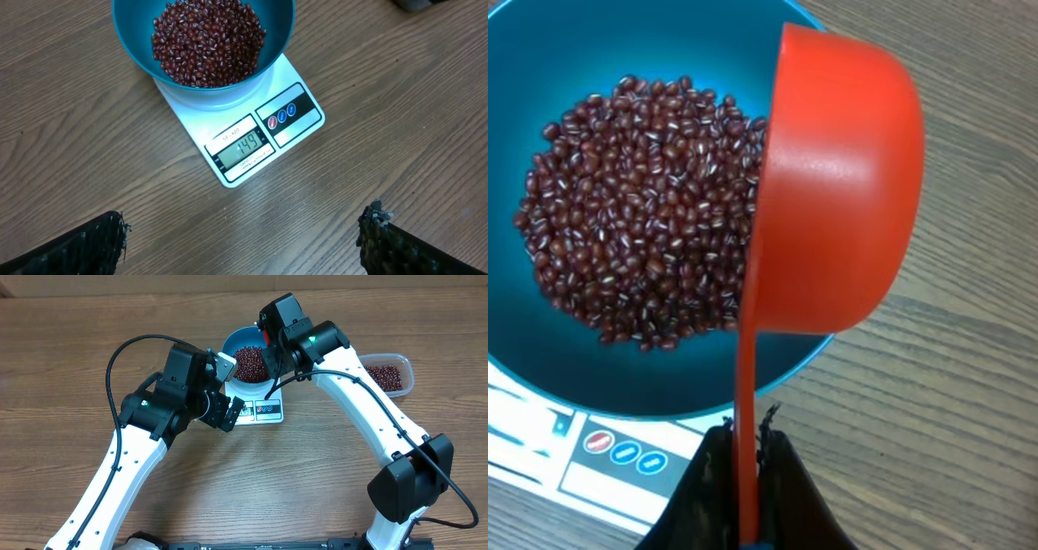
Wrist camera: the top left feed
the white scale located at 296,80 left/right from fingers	64 mm to the right
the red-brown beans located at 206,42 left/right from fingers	41 mm to the left
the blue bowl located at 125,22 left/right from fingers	111 mm to the left
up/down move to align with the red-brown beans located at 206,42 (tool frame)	48 mm up
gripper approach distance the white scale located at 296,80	235 mm
